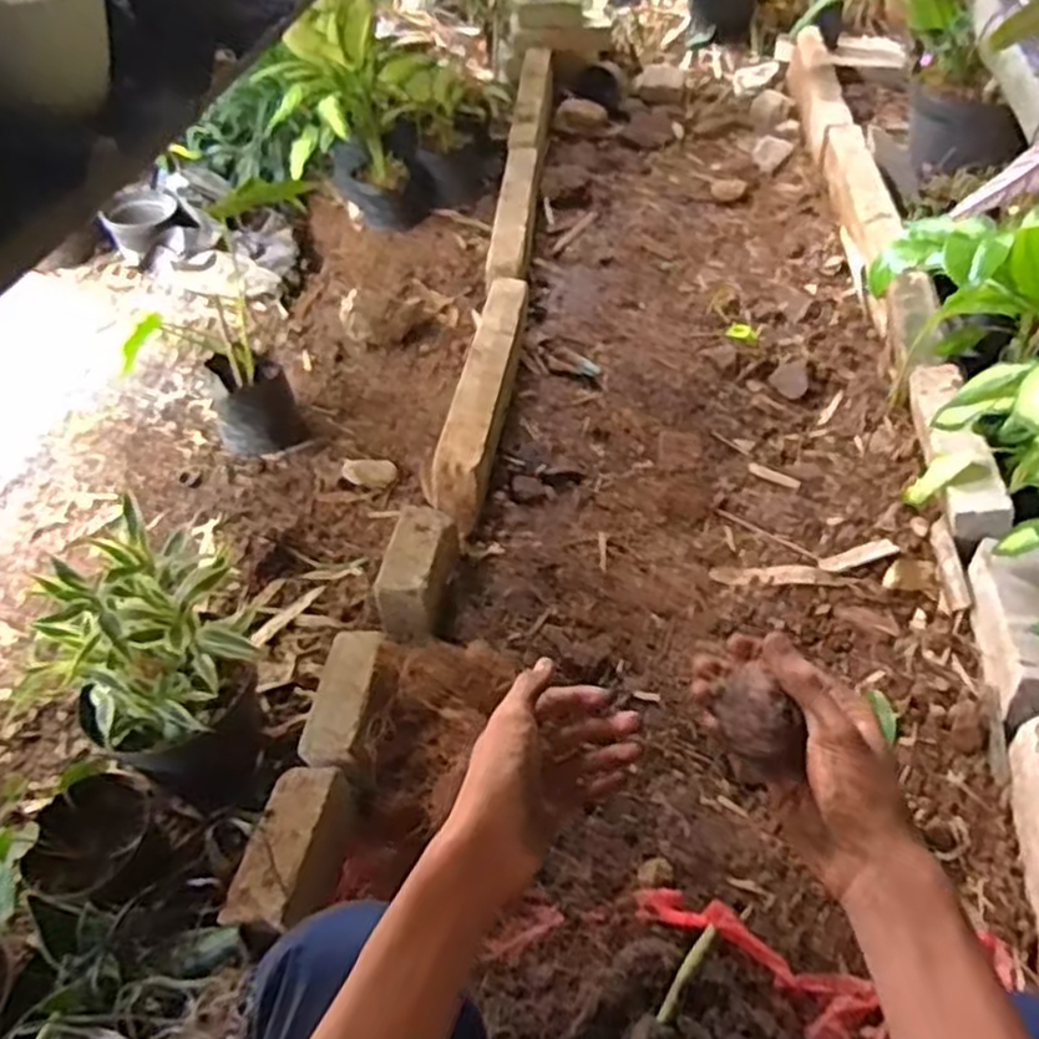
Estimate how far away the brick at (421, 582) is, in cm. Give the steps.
Edge pixels: (433, 509), (397, 640)
Actual size: about 20.3 cm
Size in pixels = sqrt((433 - 397)^2 + (640 - 509)^2) = 136 px
Focal length: about 870 px
Distance from the camera = focal length * actual size / size in pixels = 870 * 20.3 / 136 = 129.9 cm
